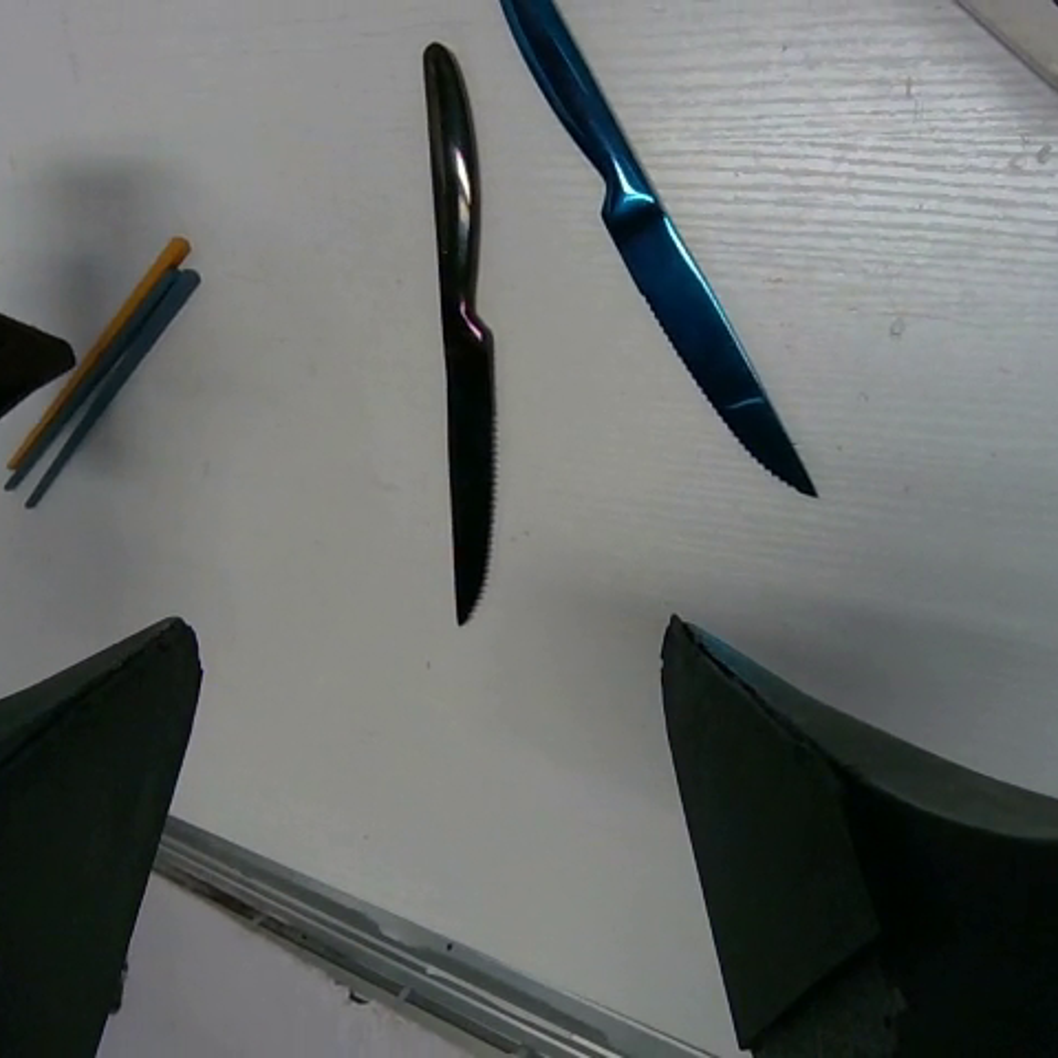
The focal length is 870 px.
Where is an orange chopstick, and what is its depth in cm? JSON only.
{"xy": [179, 247], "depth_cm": 38.7}
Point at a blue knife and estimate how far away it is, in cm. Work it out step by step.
Position in the image: (668, 276)
Edge pixels: (626, 266), (680, 236)
Size in pixels = √((680 - 626)² + (266 - 236)²) = 62 px
Real size ≈ 2.0 cm
Distance = focal length × real size / size in pixels = 870 × 2.0 / 62 = 28.1 cm
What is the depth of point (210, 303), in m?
0.39
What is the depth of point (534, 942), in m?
0.38
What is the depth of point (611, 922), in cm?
35.4
